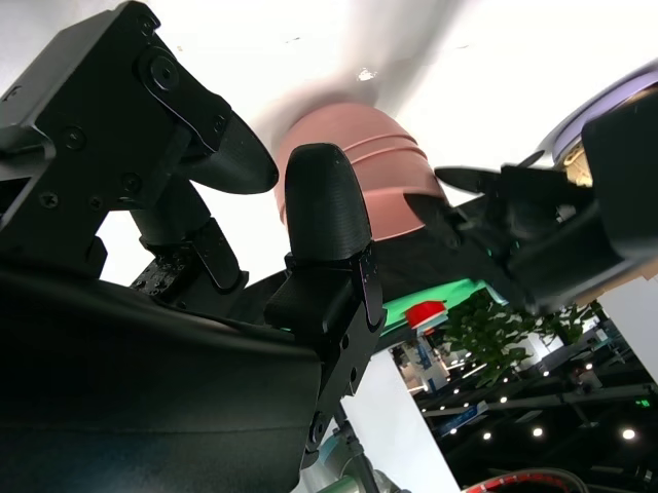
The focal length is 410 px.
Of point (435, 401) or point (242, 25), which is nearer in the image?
point (242, 25)

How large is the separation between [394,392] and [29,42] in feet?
7.083

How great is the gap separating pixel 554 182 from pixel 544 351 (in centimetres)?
526.0

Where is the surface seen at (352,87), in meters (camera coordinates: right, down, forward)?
(0.016, -0.126, 0.314)

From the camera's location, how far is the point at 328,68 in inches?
11.17

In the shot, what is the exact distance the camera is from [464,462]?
489.3 centimetres

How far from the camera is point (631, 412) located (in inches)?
149.22

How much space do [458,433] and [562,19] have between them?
5.523m

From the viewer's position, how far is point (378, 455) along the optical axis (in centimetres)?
200.2

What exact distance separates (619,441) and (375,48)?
4.756 m

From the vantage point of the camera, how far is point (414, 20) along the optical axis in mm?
279

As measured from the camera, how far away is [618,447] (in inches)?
145.88

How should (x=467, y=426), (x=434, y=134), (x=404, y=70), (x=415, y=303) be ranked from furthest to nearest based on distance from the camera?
(x=467, y=426)
(x=415, y=303)
(x=434, y=134)
(x=404, y=70)

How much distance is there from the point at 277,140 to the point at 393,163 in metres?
0.103

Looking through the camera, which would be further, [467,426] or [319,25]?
[467,426]

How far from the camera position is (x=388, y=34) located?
0.921 ft

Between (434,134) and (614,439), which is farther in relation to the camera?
(614,439)

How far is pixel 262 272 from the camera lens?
601mm

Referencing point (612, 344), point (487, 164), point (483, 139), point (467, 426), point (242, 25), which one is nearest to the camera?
point (242, 25)

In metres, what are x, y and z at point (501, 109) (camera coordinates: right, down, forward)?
(0.202, -0.167, 0.481)

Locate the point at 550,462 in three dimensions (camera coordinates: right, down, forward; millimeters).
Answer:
(2278, 2227, 4176)

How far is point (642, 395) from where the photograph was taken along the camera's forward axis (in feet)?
12.416

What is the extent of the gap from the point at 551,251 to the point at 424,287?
2.195 feet
